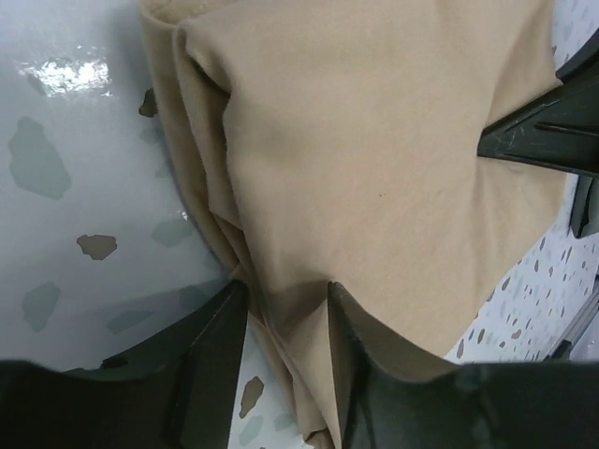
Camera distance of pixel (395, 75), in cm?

Roughly 15.3 centimeters

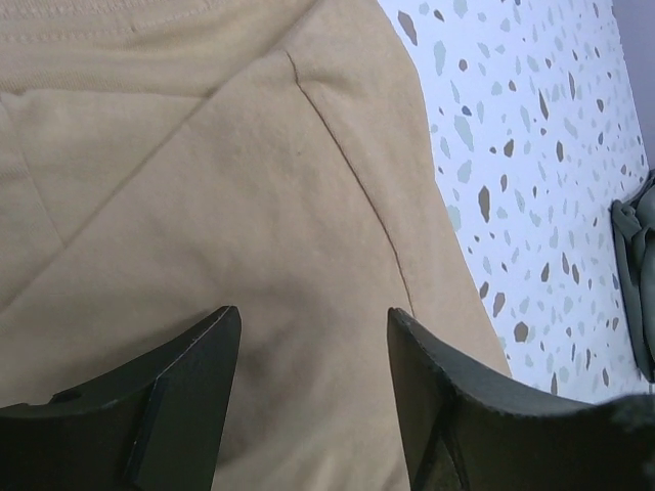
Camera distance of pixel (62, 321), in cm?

Roughly 12.2 centimeters

